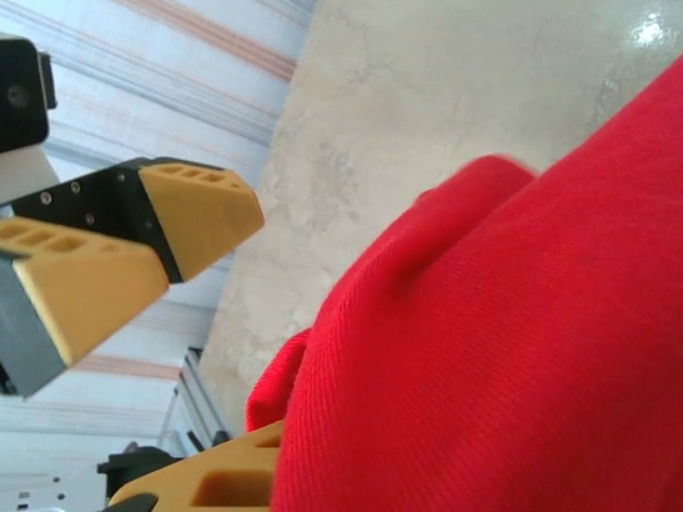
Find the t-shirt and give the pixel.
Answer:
(525, 339)

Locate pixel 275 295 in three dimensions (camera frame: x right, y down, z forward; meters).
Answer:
(-0.080, 0.048, 0.593)

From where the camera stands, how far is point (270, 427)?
0.273 ft

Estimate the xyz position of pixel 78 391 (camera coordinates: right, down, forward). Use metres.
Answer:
(-0.406, 0.209, 0.735)

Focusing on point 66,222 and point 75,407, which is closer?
point 66,222

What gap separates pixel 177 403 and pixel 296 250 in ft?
1.26

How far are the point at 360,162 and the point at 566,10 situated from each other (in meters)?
0.23

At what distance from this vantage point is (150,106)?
68.2 centimetres

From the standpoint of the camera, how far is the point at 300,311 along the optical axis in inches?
20.99

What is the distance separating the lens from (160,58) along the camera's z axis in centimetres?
67.2

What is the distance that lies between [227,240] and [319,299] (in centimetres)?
29.4

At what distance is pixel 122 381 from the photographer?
30.21 inches

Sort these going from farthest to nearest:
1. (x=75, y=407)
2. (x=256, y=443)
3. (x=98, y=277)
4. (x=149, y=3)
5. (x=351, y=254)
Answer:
(x=75, y=407), (x=149, y=3), (x=351, y=254), (x=98, y=277), (x=256, y=443)

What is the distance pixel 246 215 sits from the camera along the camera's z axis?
0.21m

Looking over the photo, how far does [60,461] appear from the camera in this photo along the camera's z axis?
2.450ft

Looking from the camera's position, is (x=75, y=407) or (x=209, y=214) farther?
(x=75, y=407)

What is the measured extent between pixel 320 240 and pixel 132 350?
1.369 feet

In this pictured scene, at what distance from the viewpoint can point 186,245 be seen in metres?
0.23
